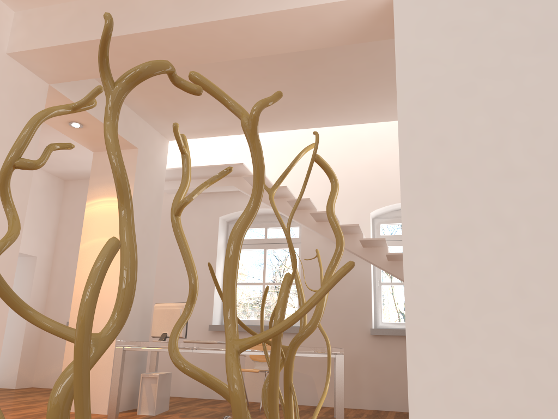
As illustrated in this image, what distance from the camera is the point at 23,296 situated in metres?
7.60

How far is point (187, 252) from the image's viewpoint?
0.62 m

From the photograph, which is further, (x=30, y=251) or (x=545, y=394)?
(x=30, y=251)

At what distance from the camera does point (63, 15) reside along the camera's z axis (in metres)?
3.91

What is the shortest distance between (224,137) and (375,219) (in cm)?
272

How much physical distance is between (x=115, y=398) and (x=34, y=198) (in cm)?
435

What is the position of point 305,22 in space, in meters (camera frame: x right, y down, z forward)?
(0.19, -1.34, 3.47)

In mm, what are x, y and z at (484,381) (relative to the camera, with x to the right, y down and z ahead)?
(108, 90, 254)

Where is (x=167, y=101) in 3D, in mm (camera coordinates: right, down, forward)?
(-1280, -1230, 5523)

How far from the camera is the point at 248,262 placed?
936cm

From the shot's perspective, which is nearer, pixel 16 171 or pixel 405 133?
pixel 405 133

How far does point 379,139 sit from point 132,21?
4.30m

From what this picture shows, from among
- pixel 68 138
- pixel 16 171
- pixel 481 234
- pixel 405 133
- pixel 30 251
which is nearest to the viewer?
pixel 481 234

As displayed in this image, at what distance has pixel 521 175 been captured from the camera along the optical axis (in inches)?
10.9

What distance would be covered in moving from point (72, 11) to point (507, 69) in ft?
14.1

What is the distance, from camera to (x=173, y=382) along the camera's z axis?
6942 mm

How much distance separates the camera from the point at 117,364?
4733 mm

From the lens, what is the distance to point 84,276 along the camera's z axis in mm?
5568

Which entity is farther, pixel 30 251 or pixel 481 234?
pixel 30 251

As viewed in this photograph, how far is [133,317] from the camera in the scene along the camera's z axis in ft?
18.3

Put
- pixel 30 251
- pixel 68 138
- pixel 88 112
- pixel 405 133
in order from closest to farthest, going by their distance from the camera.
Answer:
1. pixel 405 133
2. pixel 88 112
3. pixel 68 138
4. pixel 30 251

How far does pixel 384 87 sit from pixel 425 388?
510cm

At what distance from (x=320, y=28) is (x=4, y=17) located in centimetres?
261
